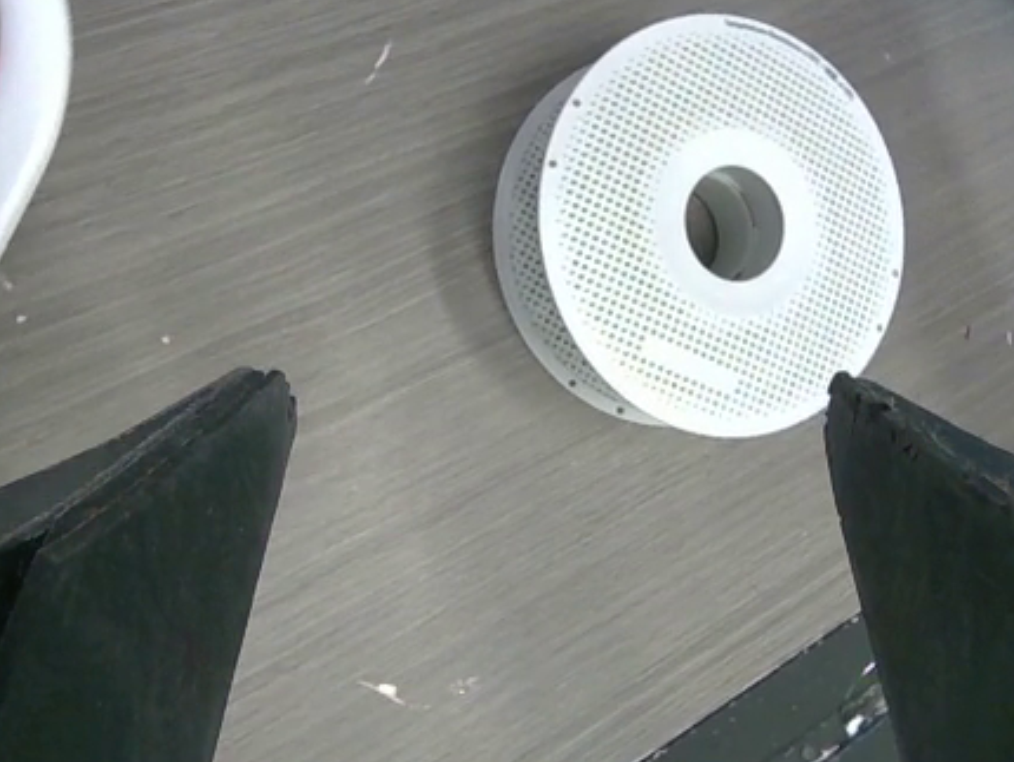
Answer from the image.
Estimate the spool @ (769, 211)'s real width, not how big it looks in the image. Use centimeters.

20.7 cm.

